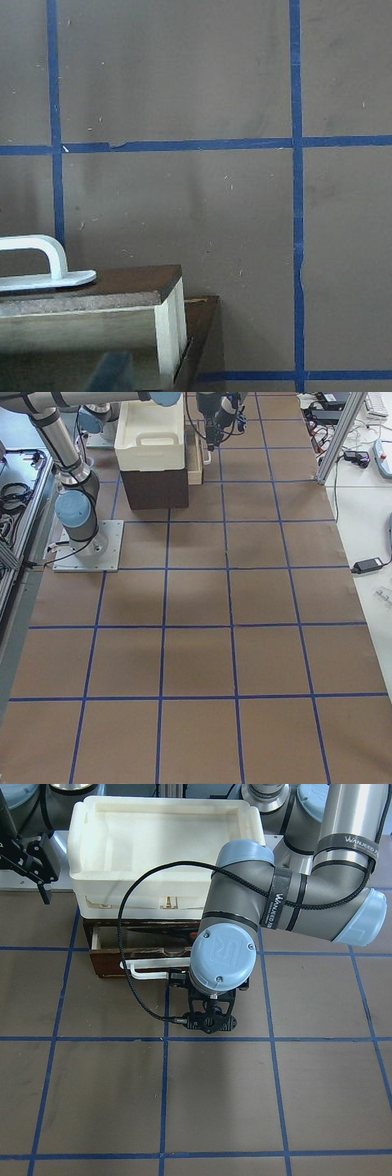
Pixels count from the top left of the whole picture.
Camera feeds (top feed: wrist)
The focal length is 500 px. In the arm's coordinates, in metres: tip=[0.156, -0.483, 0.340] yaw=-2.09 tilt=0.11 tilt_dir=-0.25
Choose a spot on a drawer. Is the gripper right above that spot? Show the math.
Drawer: at (36, 336)
Spot straight below the gripper: (269, 240)
Offset right in the image ≈ -0.182 m
Offset up in the image ≈ -0.058 m
Image right, in the arm's axes = (cos(yaw), sin(yaw)) = (cos(-2.09), sin(-2.09)) = (-0.496, -0.868)
Image up, in the arm's axes = (-sin(yaw), cos(yaw)) = (0.868, -0.496)
Move = offset right × image right + offset up × image up = -0.182 × (-0.496, -0.868) + (-0.058) × (0.868, -0.496) = (0.040, 0.187) m
Target = tip + move = (0.156, -0.483) + (0.040, 0.187) = (0.196, -0.296) m
Distance to move = √(0.040² + 0.187²) = 0.191 m
Lined up (within 0.02 m)? 0.191 ≥ 0.02, so no
